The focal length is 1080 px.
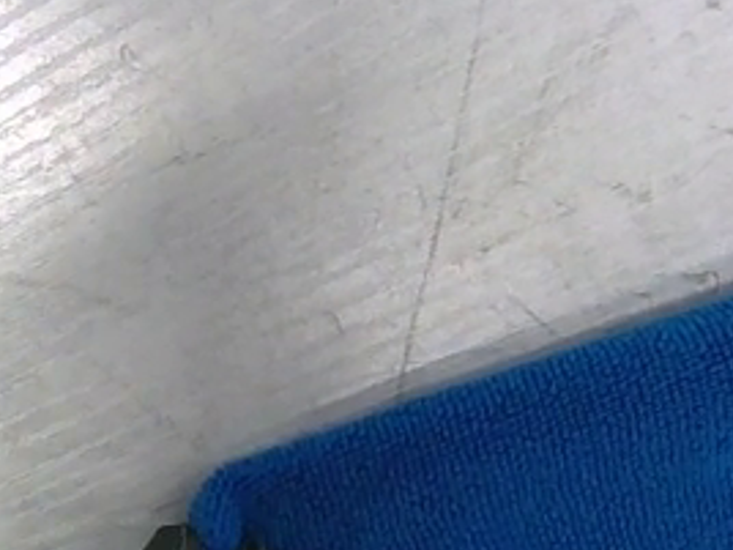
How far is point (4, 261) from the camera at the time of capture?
0.134m

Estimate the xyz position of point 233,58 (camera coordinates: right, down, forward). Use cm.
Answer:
(-1.6, -2.6, 13.3)

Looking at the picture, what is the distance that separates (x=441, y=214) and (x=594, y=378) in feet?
0.099

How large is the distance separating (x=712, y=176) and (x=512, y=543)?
5.5 cm

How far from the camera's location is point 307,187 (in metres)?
0.138

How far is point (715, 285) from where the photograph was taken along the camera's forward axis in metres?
0.150

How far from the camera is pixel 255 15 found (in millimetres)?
133

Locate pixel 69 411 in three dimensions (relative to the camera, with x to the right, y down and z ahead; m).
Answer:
(-0.040, 0.018, 0.140)

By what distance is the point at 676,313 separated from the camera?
5.89 inches

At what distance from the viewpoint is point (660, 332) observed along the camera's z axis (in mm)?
146

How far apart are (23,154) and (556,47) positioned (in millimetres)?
66

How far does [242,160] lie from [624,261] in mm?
52

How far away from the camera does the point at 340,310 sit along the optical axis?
0.142 m

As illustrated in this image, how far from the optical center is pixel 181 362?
0.140 m

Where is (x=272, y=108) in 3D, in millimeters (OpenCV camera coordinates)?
(-12, -20, 135)

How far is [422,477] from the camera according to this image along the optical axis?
0.147 m

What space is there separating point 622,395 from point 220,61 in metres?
0.068
